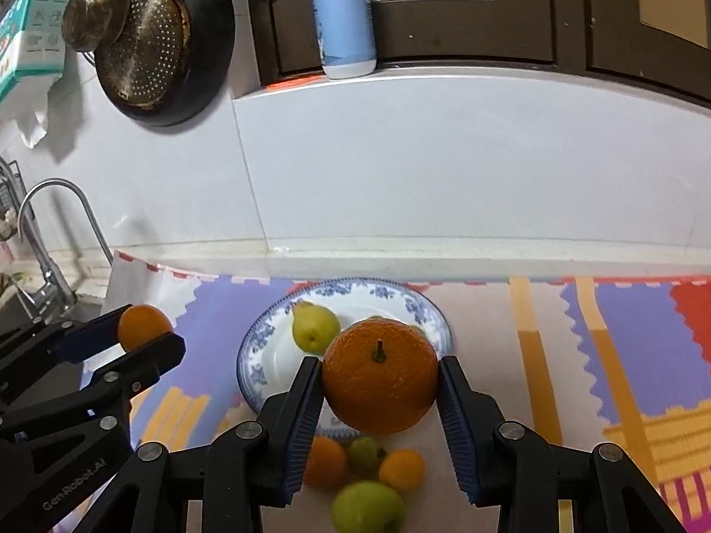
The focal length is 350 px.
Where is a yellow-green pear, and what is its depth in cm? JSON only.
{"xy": [313, 326], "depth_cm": 32.4}
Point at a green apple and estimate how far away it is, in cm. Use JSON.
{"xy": [369, 514], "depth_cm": 17.3}
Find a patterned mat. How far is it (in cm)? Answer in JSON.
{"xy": [626, 335], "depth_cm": 31.2}
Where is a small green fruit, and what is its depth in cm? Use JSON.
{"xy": [366, 454], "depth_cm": 22.9}
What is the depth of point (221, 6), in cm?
24.9
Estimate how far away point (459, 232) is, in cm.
39.2
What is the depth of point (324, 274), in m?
0.44
